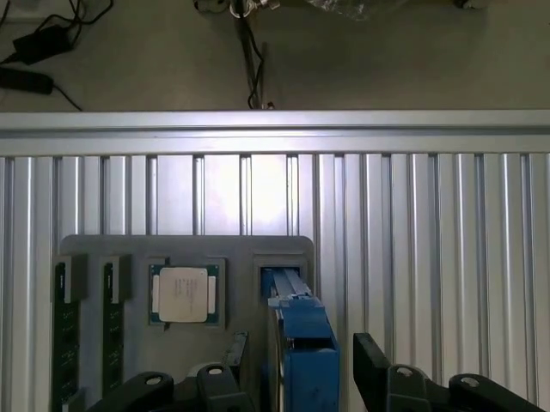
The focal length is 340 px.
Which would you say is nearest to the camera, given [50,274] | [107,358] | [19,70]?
[107,358]

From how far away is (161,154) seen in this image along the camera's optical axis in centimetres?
28.6

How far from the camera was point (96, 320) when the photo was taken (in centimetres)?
26.9

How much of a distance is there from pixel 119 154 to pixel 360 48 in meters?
1.078

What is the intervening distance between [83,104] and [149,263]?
1.098m

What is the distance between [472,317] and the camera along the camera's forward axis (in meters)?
0.282

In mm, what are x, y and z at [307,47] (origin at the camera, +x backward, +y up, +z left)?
(-1138, 550, -111)

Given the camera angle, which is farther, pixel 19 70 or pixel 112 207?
pixel 19 70

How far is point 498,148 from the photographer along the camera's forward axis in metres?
0.289

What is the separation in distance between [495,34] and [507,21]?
64mm

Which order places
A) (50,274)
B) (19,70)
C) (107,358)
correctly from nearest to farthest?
(107,358) < (50,274) < (19,70)

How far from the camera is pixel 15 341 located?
278 mm

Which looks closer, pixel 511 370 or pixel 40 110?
pixel 511 370

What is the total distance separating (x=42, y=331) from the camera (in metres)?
0.278

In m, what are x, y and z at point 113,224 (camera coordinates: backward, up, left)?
(-0.282, -0.012, 0.135)

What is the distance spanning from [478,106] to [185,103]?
993 mm

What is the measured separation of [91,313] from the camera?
26.9 centimetres

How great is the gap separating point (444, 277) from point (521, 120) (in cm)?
15.1

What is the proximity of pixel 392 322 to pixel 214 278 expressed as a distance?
0.152m

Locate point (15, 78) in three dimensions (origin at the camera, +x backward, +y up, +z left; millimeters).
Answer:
(-1126, 443, 873)

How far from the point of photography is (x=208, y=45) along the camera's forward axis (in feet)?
3.767

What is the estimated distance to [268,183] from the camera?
0.285 m

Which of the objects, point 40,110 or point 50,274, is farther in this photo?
point 40,110
